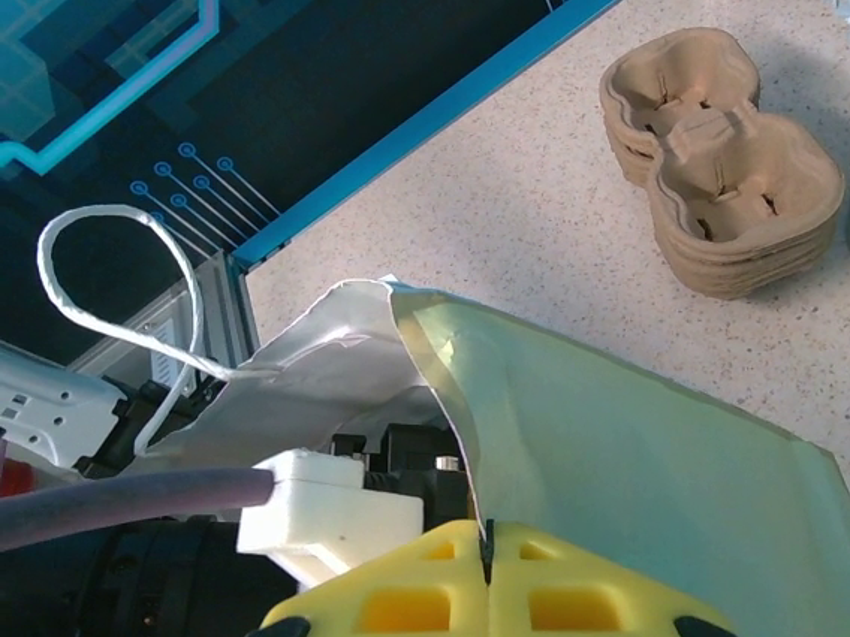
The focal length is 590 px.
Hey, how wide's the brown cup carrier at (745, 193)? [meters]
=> My estimate is 0.103 meters.
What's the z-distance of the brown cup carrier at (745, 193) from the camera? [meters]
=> It's about 0.415 meters away.
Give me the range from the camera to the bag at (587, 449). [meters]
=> 0.122 meters from the camera.
